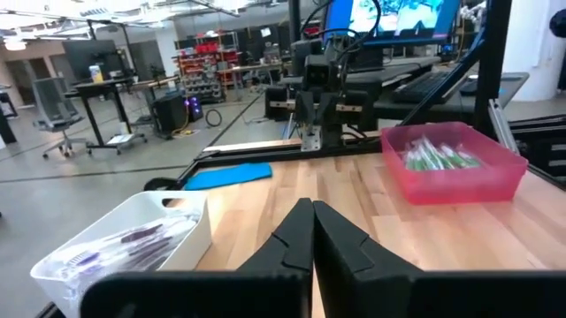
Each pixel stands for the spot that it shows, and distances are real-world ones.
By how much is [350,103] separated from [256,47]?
201.78 inches

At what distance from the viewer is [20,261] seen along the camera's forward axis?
77.11 inches

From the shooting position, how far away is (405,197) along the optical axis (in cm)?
50.4

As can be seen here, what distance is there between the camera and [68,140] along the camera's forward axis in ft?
13.92

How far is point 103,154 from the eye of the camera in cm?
404.4

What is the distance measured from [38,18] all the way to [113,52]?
64.00 inches

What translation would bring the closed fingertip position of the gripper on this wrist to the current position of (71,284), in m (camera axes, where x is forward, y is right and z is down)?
(0.183, -0.231, 0.108)

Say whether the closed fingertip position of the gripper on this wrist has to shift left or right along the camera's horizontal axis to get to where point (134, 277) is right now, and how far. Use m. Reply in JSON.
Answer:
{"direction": "left", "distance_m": 0.029}

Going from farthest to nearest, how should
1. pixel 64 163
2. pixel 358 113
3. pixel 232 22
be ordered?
pixel 232 22 > pixel 64 163 > pixel 358 113

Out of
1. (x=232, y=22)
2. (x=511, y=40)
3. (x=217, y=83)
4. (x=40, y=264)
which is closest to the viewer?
(x=40, y=264)

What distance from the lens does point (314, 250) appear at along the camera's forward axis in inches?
3.43

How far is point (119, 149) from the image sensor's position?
4083 millimetres

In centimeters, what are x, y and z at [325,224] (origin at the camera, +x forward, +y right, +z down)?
(8.4, 1.2, 1.8)

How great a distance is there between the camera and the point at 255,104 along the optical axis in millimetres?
5553

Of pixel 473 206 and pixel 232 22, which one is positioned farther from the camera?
pixel 232 22

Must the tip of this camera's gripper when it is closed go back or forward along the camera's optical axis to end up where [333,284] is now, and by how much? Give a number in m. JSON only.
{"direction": "back", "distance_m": 0.035}

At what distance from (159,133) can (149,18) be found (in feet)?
6.54

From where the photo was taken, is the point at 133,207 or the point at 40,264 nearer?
the point at 40,264

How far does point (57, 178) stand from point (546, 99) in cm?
592.1

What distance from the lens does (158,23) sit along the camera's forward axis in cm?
489.6

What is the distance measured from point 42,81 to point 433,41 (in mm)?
4741

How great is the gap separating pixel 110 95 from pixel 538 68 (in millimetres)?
5489

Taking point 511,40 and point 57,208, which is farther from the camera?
point 511,40

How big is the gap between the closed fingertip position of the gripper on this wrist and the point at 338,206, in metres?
0.42

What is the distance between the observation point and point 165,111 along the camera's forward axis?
14.545 feet

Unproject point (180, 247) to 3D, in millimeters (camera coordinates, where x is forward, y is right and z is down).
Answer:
(364, -133, 110)

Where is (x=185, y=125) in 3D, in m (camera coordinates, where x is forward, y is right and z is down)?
(4.825, -1.689, -0.605)
